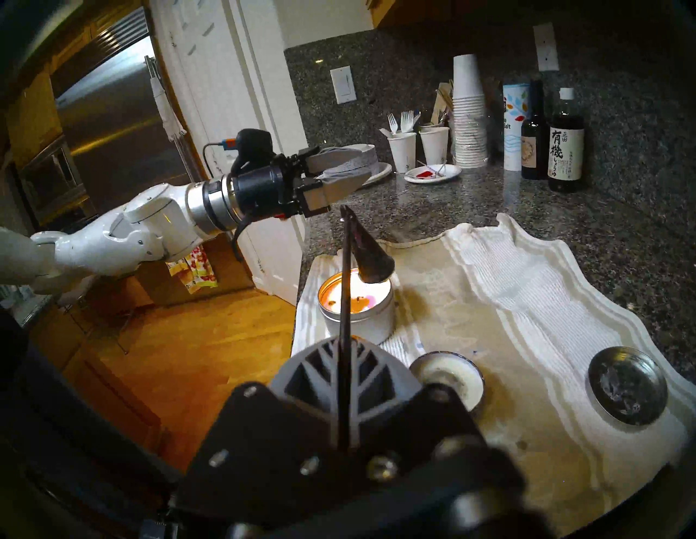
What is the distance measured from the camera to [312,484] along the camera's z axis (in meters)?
0.047

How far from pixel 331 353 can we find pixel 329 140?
38.25 inches

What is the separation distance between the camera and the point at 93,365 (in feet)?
2.861

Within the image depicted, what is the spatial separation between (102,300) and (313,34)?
269.0cm

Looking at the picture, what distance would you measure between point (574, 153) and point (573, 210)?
118 millimetres

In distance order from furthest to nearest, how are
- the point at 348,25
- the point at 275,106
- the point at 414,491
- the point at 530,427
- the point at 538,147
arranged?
1. the point at 275,106
2. the point at 348,25
3. the point at 538,147
4. the point at 530,427
5. the point at 414,491

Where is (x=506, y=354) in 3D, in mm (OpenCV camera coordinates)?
(149, 80, 227)

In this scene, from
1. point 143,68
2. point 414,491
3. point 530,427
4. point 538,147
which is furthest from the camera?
point 143,68

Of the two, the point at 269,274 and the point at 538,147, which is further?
the point at 269,274

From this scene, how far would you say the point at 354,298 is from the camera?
10.80 inches

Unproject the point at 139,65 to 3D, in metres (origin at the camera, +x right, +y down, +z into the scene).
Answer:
(-1.230, -1.215, 1.242)

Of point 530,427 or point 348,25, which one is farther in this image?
point 348,25

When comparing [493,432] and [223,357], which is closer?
[493,432]

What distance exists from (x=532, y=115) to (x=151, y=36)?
1934 millimetres

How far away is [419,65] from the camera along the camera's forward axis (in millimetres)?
816

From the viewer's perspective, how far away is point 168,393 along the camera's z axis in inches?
53.89

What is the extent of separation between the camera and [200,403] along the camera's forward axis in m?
1.285

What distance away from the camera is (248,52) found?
0.870m

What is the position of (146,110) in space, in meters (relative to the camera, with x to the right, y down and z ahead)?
(-1.213, -0.969, 1.387)

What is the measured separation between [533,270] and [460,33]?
2.986 ft

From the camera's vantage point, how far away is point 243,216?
1.094ft

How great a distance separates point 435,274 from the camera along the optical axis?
13.73 inches

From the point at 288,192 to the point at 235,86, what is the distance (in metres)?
1.025
